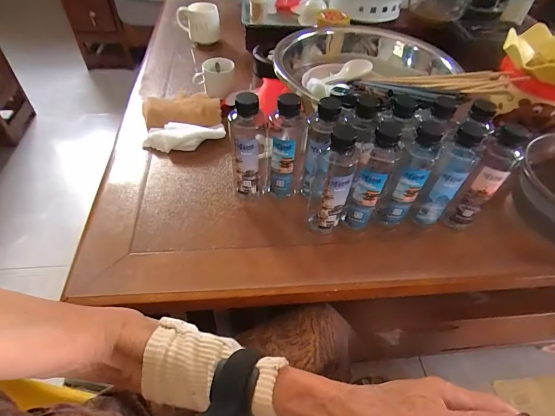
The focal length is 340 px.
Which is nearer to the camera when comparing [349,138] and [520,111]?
[349,138]

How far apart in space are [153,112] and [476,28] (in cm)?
96.8

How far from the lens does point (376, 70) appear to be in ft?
2.58

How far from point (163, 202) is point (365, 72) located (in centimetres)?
53.8

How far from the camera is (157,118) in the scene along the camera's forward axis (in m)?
0.65

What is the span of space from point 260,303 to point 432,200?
0.29m

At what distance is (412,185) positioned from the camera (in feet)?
1.55

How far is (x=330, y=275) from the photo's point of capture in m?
0.51

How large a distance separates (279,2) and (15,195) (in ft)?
3.75

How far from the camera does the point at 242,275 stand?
1.601 feet

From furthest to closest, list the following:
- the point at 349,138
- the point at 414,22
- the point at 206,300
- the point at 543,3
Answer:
the point at 543,3, the point at 414,22, the point at 206,300, the point at 349,138

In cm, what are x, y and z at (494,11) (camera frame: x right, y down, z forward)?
(64.9, -59.0, 100.6)

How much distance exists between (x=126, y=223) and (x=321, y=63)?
592mm

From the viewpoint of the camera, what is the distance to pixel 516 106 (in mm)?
616

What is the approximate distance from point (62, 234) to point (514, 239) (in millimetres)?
1388

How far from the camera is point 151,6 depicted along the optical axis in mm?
1532

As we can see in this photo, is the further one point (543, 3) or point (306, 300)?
point (543, 3)

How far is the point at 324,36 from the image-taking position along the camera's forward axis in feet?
2.58

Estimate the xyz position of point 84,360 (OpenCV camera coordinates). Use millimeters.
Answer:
(-154, 122, 269)

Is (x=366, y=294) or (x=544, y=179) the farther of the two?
(x=544, y=179)

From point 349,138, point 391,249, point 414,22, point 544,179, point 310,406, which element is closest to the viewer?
point 310,406

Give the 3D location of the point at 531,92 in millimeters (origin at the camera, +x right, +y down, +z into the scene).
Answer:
(444, -203, 587)

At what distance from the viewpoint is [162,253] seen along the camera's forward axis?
495 millimetres
